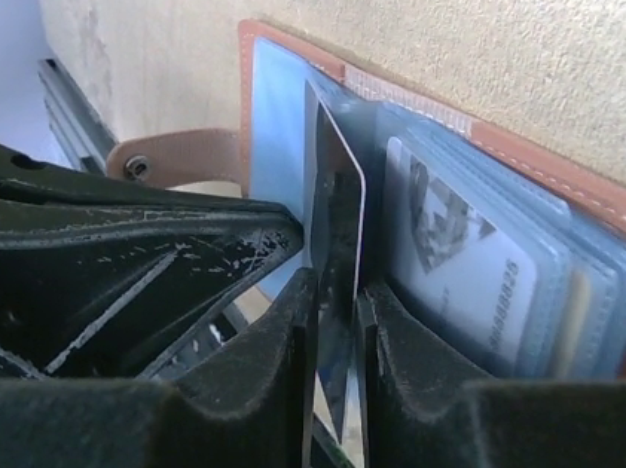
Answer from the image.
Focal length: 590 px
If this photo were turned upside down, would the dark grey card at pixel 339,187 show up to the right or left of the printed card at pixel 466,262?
right
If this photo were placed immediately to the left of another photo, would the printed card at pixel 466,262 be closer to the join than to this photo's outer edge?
yes
